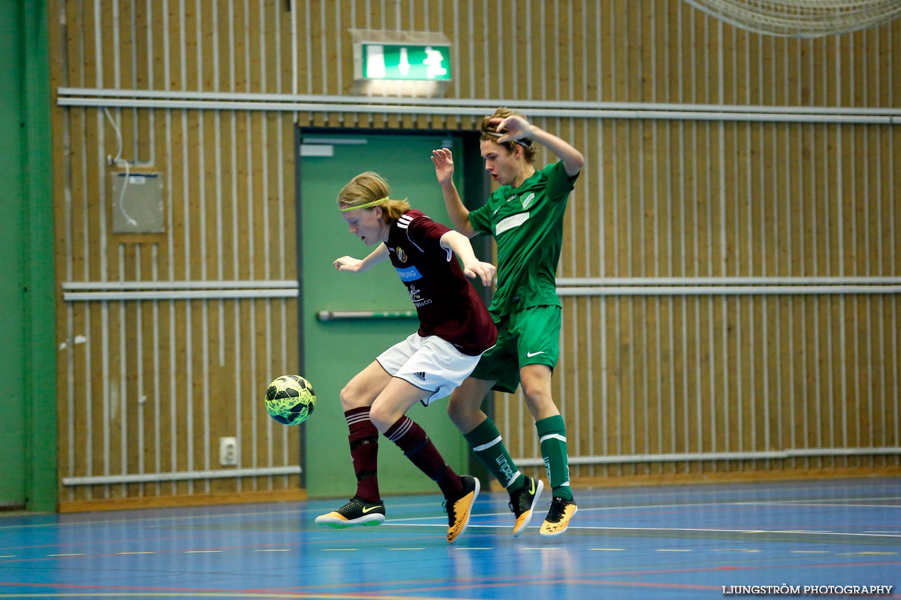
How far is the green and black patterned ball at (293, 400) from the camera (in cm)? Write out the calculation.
Edge pixels: (264, 399), (316, 399)
Physical size ~ 30.7 cm
Apparent size = 316 - 264 = 52 px
Focal length ~ 2160 px
Depth = focal length * physical size / apparent size = 2160 * 30.7 / 52 = 1275.2 cm
